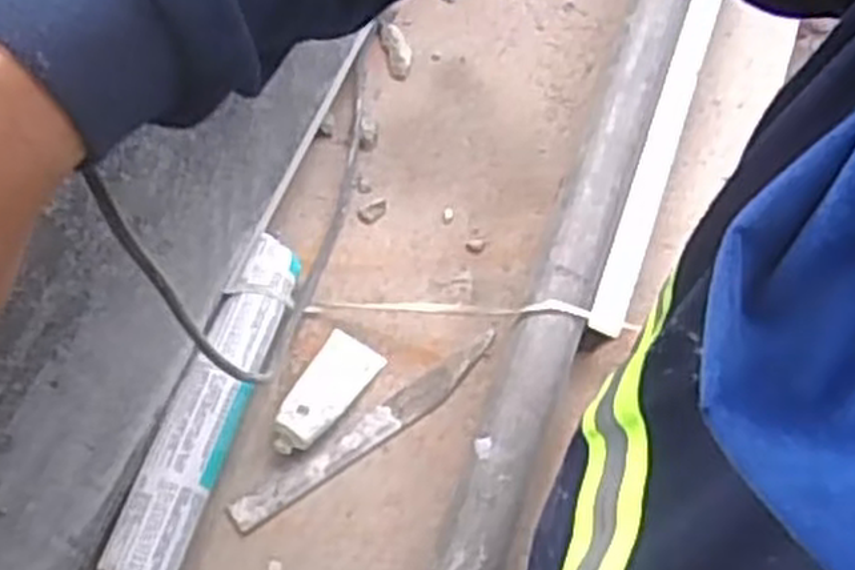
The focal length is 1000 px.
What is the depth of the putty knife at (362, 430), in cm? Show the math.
Opposite edges: (231, 520), (491, 347)
True size parallel to the image plane ≈ 22.6 cm
Apparent size = √((491 - 231)² + (520 - 347)²) = 312 px
Distance from the camera = focal length · true size / apparent size = 1000 · 22.6 / 312 = 72.4 cm
